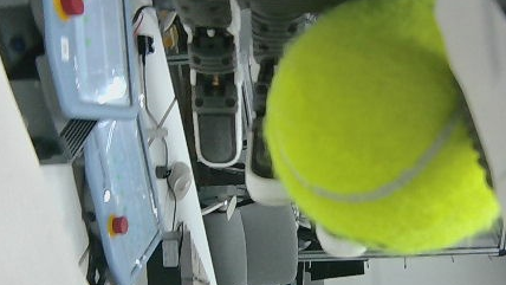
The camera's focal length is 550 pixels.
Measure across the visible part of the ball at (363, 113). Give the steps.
True span ≈ 5.5 cm
Edges: (332, 8), (406, 254)
Span in pixels = sqrt((406 - 332)^2 + (254 - 8)^2) = 257 px
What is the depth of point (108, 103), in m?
0.649
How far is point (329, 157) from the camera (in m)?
0.108
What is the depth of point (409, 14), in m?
0.102
